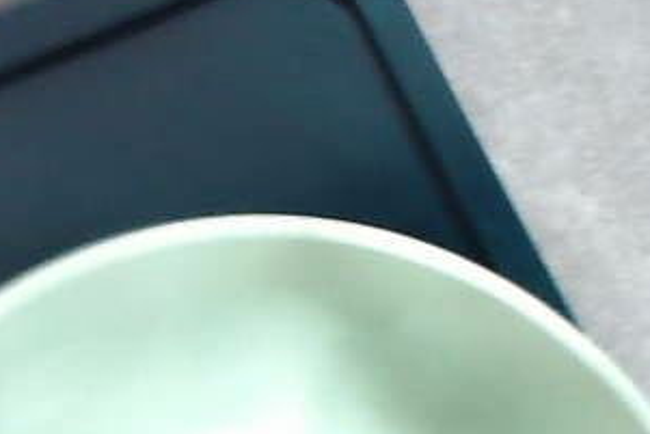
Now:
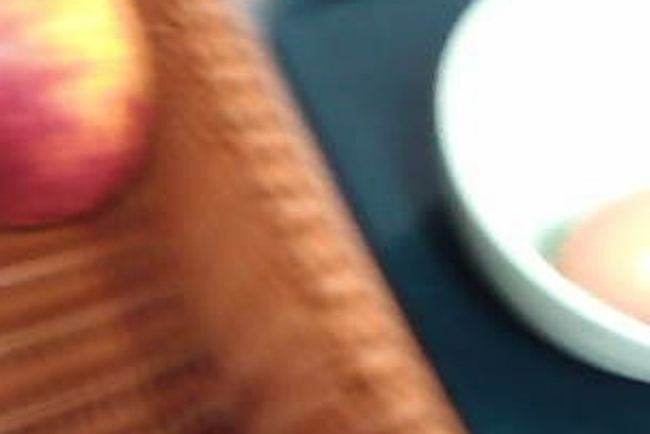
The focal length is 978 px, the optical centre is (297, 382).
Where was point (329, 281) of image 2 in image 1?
out of view
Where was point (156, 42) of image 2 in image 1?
out of view
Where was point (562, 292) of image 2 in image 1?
out of view
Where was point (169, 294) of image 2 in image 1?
out of view
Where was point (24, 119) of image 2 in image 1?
out of view
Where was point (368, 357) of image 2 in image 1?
out of view
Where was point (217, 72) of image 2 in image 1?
out of view
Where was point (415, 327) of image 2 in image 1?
out of view
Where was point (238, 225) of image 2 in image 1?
out of view
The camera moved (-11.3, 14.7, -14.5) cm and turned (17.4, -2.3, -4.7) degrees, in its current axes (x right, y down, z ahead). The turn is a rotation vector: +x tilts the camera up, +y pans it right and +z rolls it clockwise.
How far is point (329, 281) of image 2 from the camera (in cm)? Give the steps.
In image 1: out of view, so can't triangulate
Depth by eye ~ 22.9 cm
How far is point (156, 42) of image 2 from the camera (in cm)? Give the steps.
In image 1: out of view, so can't triangulate
Depth by eye ~ 27.4 cm
